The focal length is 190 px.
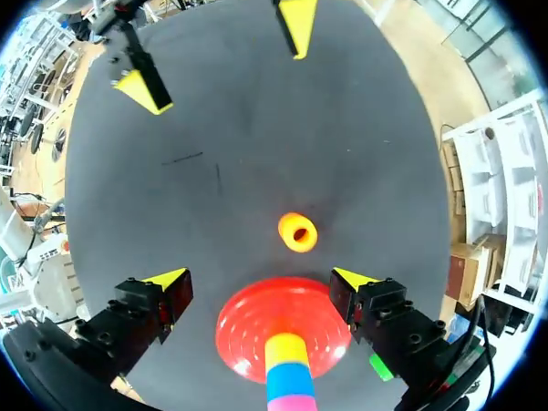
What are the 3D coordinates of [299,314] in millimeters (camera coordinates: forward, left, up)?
(166, -26, -107)

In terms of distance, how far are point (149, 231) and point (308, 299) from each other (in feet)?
0.650

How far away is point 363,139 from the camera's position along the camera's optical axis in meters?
0.198

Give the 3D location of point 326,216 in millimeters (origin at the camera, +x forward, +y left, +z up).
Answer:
(199, -56, -12)

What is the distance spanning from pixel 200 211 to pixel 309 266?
13.3 centimetres

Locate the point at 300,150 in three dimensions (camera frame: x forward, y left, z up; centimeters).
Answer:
(19.9, -2.8, 5.8)

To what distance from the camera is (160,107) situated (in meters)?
0.087

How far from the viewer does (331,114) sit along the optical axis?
0.651 feet

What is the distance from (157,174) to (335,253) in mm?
226

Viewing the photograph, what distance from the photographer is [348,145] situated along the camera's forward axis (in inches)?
7.80

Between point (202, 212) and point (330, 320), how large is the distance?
17.8 cm

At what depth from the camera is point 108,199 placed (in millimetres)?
203

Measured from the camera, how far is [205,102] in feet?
0.657

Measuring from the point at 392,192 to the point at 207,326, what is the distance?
28.2cm

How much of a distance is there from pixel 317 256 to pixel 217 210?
0.388 ft

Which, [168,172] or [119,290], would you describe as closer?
[119,290]

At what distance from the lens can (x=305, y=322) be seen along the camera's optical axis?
0.165 meters

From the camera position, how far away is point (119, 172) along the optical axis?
202 millimetres

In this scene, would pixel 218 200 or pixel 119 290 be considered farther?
pixel 218 200

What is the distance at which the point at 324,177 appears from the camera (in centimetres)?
19.9

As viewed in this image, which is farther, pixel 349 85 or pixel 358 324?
pixel 349 85
